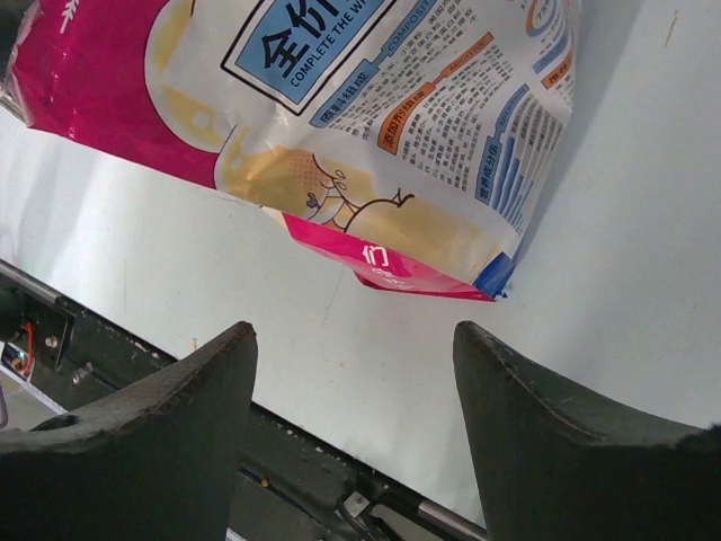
### the spot at (x=562, y=196) vs the spot at (x=245, y=387), which is further away
Looks like the spot at (x=562, y=196).

### What is the depth value of the spot at (x=635, y=319)? Use m.
Its depth is about 0.336 m.

### What is the distance between the camera and the spot at (x=290, y=204)? Use m.
It's about 0.206 m away.

### I want the one farther from the camera, the spot at (x=506, y=375) or the spot at (x=516, y=262).
The more distant is the spot at (x=516, y=262).

### How far back from the lens is the spot at (x=275, y=511)? Use m.
I'd estimate 0.442 m.

